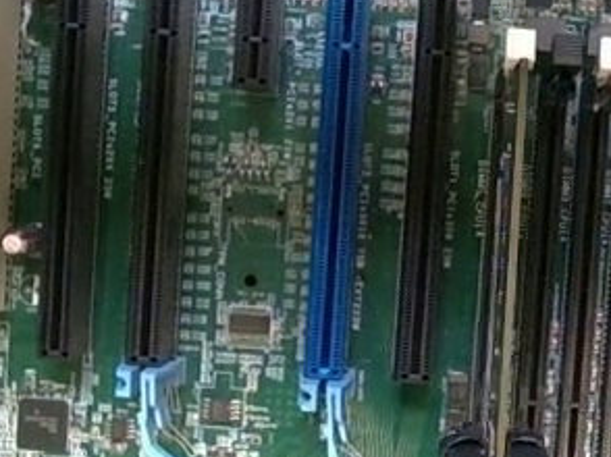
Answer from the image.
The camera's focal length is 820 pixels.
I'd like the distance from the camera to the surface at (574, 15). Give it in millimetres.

I'd estimate 187 mm.

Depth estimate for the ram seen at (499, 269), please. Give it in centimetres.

Somewhere near 18.8 cm.

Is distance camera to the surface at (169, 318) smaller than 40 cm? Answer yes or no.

yes

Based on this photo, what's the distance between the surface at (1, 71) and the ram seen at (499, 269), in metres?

Estimated: 0.121 m.

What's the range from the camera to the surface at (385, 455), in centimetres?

Roughly 19.6 cm from the viewpoint.

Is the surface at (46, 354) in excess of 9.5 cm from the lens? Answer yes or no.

yes

